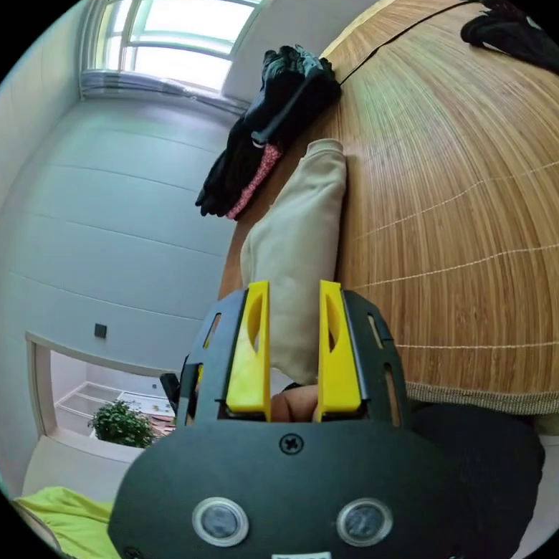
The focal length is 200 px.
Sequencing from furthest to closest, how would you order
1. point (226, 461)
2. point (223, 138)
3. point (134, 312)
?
point (223, 138), point (134, 312), point (226, 461)

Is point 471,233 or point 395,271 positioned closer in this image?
point 471,233

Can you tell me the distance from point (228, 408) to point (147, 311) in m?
1.439

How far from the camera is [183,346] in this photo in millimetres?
1262

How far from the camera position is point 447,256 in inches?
5.03

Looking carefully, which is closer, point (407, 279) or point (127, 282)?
point (407, 279)

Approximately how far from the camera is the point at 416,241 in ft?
0.522

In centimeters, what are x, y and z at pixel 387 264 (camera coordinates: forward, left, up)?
(18.5, -10.9, 1.6)

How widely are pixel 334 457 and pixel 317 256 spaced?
21.3cm

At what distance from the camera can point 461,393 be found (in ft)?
0.288

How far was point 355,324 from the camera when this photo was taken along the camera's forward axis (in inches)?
3.26

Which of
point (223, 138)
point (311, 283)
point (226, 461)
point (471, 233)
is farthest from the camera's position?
point (223, 138)

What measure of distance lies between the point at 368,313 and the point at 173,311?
143.2 centimetres

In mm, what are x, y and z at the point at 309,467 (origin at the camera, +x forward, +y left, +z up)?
(36, -7, -47)

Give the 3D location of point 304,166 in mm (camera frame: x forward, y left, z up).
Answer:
(274, -35, 169)

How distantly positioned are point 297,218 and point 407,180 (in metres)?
0.141

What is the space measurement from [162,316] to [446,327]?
146.8 centimetres

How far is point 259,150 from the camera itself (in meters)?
0.608

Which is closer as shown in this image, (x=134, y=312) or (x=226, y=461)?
(x=226, y=461)

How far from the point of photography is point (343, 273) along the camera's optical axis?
24.2 centimetres

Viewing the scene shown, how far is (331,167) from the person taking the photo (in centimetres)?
26.5

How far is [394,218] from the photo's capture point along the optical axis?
18.8cm

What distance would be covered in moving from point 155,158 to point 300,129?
1513 millimetres
